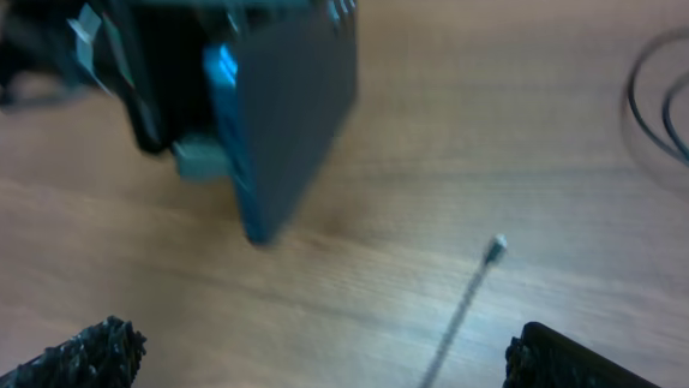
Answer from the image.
The distance between the lens and the spot at pixel <474, 7> is 50.8 cm.
The camera sees the spot at pixel <85, 362> at a depth of 7.3 cm.
The range from the camera to the spot at pixel <466, 123> is 44.4 cm.
distance from the spot at pixel <288, 99> to the spot at pixel <565, 177> is roughly 34.5 cm
Along the camera's viewing axis, the spot at pixel <288, 99> is 14.8 cm out.
In terms of distance to the camera, between the spot at pixel <275, 114> and the spot at pixel <234, 382> the larger belongs to the spot at pixel <234, 382>.
In camera coordinates, the spot at pixel <565, 177> has a depth of 39.3 cm.
